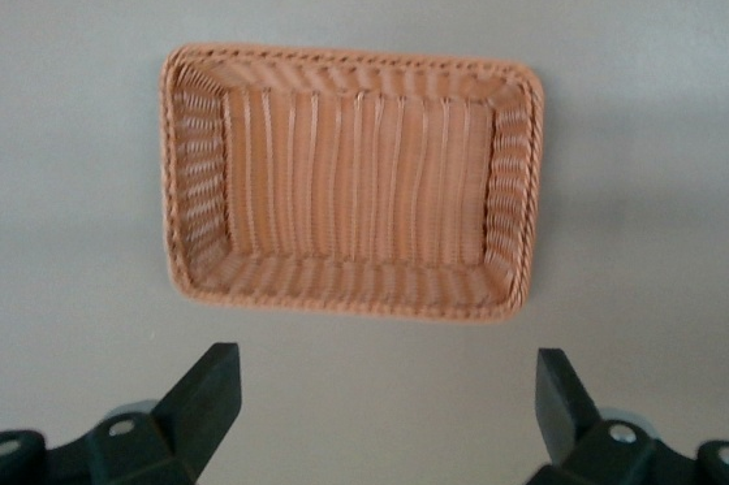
1. wrist view, how much up or down to line the jaws with the brown wicker basket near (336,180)? In cm, please. Format: JSON Use signs: + is up.
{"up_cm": 3.6}
2. left or right for the brown wicker basket
Format: JSON
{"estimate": "left"}
3. Advance the TCP 80 cm along its approach direction: would it remain short of the brown wicker basket? Format: JSON
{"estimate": false}
